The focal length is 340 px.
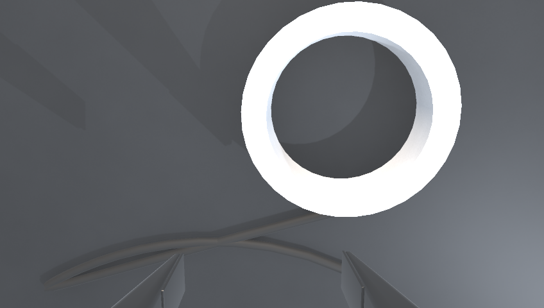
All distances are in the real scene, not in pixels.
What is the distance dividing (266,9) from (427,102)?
0.298 ft

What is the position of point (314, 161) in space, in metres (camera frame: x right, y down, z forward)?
(0.024, 0.004, 0.189)

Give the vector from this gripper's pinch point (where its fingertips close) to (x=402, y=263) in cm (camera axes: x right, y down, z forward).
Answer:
(8.1, 1.6, 5.9)

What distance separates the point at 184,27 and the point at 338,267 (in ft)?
0.521

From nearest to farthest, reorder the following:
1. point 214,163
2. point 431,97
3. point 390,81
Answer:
point 431,97 → point 390,81 → point 214,163

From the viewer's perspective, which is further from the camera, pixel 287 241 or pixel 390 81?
pixel 287 241

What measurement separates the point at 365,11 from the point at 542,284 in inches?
7.32

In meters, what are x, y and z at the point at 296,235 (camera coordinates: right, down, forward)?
(0.015, 0.049, 0.202)

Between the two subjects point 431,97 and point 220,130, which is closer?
point 431,97

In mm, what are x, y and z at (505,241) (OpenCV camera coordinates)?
(131, 49, 190)

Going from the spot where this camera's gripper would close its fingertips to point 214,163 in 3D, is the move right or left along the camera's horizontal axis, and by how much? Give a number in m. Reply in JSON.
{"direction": "left", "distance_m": 0.029}

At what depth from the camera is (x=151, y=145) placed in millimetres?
195

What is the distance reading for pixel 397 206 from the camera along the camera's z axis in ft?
0.626

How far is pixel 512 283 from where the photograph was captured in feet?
0.644

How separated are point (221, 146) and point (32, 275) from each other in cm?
16.3

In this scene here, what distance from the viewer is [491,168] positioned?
0.591 ft

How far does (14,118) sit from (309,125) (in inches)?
6.84

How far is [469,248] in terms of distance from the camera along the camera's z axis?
193 millimetres

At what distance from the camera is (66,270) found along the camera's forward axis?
22.1 cm

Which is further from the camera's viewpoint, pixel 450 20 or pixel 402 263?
pixel 402 263

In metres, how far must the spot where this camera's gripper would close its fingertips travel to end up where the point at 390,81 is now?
0.112

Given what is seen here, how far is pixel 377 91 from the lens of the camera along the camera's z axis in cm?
17.5

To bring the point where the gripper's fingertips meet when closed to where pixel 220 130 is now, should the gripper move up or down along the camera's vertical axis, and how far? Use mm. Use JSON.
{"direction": "up", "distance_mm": 62}

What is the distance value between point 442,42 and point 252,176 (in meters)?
0.120

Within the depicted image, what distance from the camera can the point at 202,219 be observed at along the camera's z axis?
0.673ft

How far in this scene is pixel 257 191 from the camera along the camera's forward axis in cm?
19.7

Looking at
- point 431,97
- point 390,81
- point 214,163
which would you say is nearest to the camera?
point 431,97
